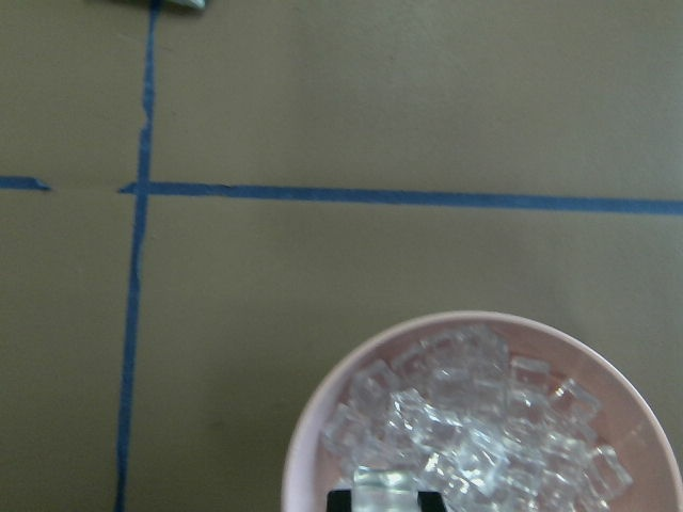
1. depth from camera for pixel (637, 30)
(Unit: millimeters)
354 millimeters
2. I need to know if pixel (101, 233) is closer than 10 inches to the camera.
no
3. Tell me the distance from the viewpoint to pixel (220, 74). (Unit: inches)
14.9 inches
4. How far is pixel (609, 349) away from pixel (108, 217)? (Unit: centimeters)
38.0 centimeters
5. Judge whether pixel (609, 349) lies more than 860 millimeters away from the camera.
no
